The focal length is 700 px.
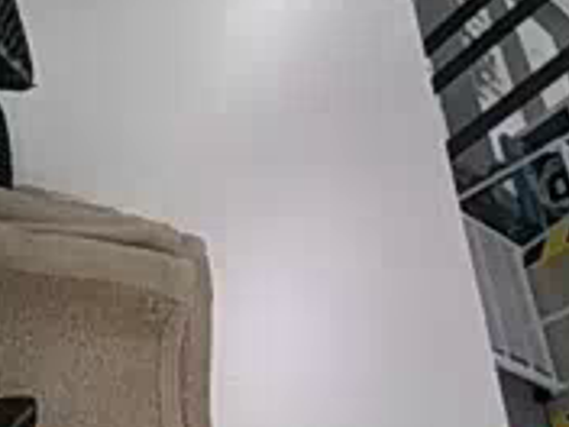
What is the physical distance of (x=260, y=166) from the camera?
0.445 m

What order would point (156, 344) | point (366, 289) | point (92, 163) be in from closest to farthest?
point (156, 344)
point (92, 163)
point (366, 289)

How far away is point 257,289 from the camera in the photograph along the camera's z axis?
1.262 ft

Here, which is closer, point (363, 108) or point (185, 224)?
point (185, 224)

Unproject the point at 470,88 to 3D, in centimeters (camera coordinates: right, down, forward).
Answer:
(82.5, -55.0, 311.5)

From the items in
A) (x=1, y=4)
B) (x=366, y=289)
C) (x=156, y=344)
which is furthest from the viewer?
(x=366, y=289)

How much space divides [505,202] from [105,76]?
2426 mm

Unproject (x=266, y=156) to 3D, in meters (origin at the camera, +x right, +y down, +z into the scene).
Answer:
(-0.011, -0.036, 0.456)

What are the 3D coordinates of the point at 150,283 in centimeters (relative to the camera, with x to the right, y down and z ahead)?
(-5.5, 2.9, 29.0)

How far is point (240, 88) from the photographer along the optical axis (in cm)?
47.7

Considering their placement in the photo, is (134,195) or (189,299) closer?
(189,299)

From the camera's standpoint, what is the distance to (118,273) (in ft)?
0.927

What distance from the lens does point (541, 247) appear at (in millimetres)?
2397

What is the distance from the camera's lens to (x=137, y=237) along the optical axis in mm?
299

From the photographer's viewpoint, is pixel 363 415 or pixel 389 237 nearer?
pixel 363 415

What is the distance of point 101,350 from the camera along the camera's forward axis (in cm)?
27.2

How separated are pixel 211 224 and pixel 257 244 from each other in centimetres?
3.1

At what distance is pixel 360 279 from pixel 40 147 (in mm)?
209

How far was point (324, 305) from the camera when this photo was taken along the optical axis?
1.349 feet

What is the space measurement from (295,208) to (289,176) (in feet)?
0.087

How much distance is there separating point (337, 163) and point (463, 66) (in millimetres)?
1975

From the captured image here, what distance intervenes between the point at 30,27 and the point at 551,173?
7.988 ft

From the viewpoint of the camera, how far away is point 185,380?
0.937 ft
